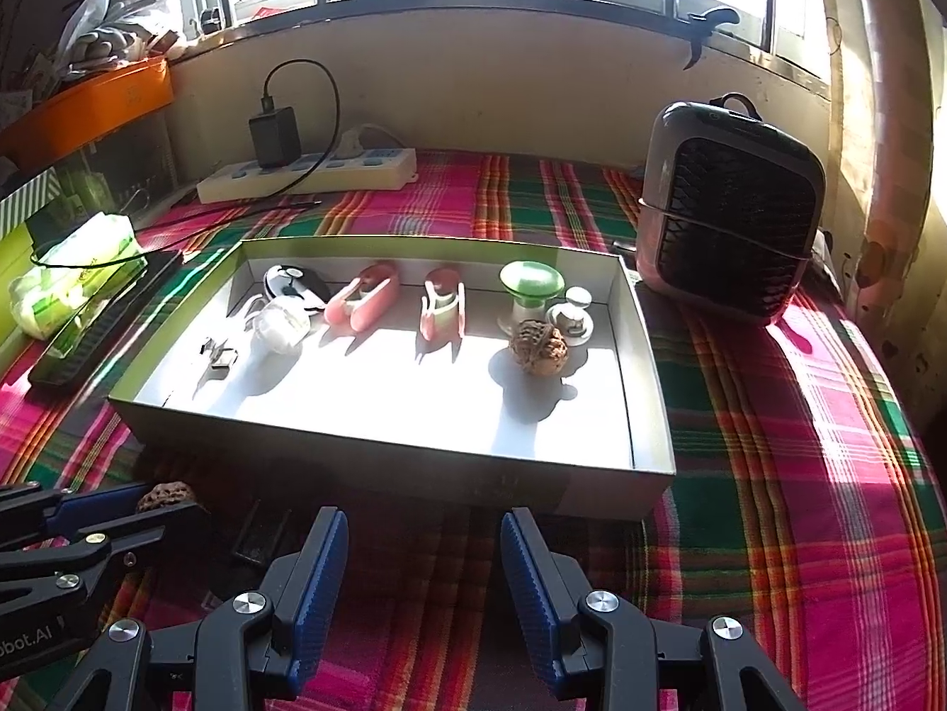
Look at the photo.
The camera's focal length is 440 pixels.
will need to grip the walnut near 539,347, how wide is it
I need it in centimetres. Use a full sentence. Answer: To fit around the walnut near 539,347, the fingers should spread 2.8 centimetres.
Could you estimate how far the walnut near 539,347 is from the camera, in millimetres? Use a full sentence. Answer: From where the picture was taken, the walnut near 539,347 is about 193 millimetres away.
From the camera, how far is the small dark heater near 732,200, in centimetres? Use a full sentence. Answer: Seen from the camera, the small dark heater near 732,200 lies at a depth of 17.9 centimetres.
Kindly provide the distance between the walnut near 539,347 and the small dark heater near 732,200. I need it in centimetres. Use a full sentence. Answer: As the crow flies, the walnut near 539,347 to the small dark heater near 732,200 is 15.4 centimetres.
